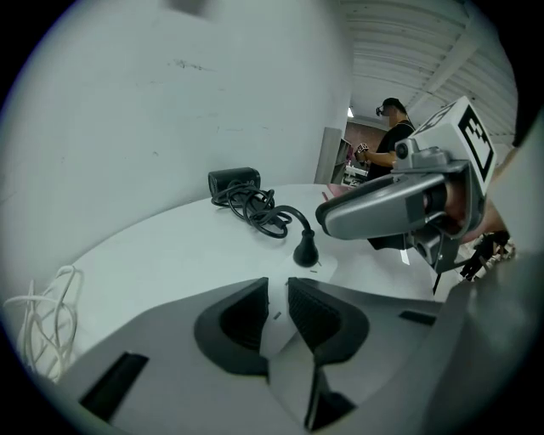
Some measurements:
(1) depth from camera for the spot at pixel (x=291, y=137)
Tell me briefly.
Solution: Estimated at 54 centimetres.
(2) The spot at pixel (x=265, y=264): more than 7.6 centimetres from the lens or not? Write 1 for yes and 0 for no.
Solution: 1
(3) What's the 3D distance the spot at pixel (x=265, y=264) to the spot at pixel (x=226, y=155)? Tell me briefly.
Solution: Just about 31 centimetres.
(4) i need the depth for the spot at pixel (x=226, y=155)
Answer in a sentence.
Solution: I'd estimate 33 centimetres.
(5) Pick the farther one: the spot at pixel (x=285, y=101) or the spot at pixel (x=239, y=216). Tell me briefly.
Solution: Farther: the spot at pixel (x=285, y=101)
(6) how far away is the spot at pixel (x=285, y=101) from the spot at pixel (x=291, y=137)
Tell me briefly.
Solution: Around 17 centimetres, point to point.
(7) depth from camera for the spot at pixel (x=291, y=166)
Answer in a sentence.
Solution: The spot at pixel (x=291, y=166) sits about 65 centimetres away.
